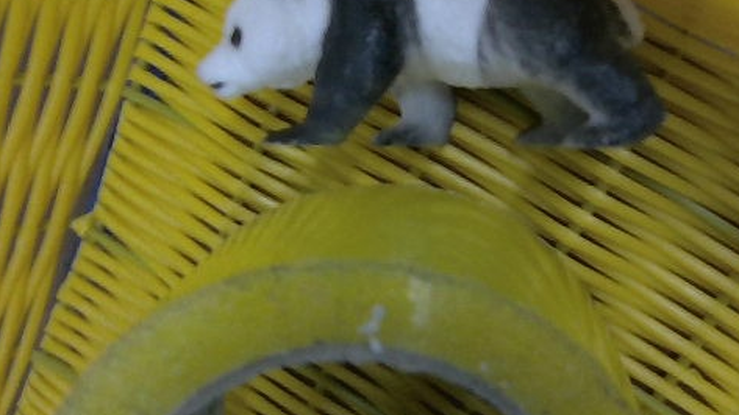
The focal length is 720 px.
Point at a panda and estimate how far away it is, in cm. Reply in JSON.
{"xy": [466, 2], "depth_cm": 13.1}
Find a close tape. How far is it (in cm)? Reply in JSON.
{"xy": [421, 281], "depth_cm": 11.3}
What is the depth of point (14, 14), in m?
0.158
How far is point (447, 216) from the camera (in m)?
0.142
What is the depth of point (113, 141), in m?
0.189
